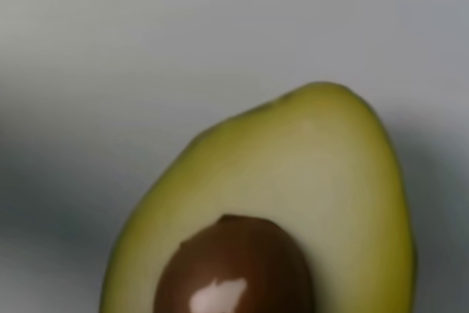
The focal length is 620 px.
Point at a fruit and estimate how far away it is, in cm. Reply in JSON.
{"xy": [256, 302], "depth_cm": 12.9}
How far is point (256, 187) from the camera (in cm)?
14.3
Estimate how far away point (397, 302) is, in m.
0.135
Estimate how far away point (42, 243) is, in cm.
18.6
